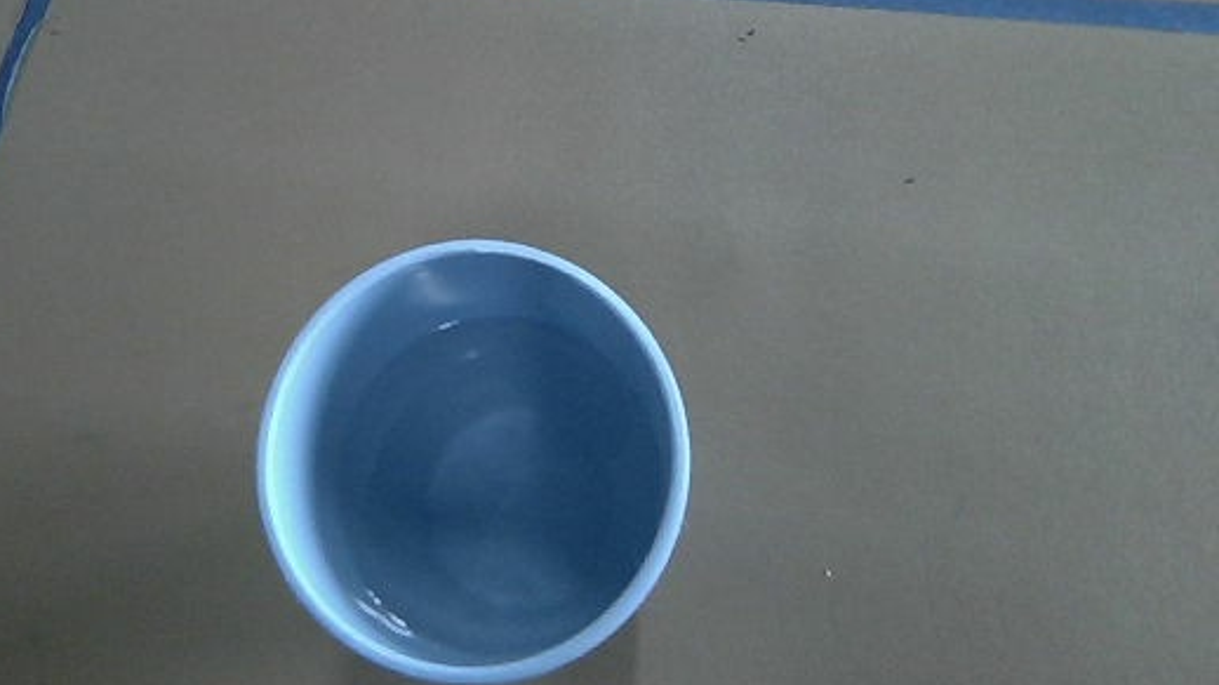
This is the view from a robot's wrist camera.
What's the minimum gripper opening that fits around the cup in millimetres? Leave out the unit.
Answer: 76
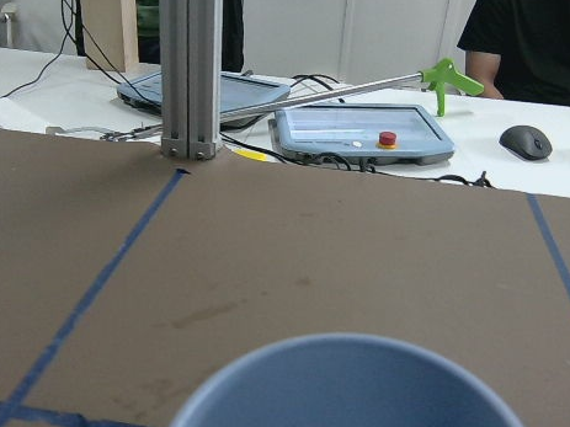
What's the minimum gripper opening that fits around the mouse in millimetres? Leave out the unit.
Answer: 89
